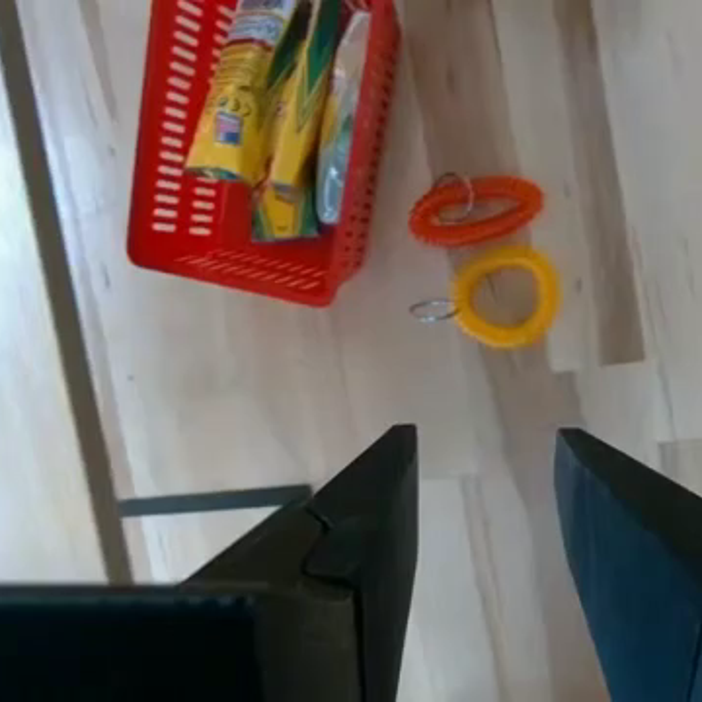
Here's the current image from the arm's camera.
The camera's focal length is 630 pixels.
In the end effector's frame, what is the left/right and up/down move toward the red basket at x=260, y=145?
90 millimeters left and 47 millimeters up
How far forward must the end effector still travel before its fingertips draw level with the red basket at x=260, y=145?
217 millimeters
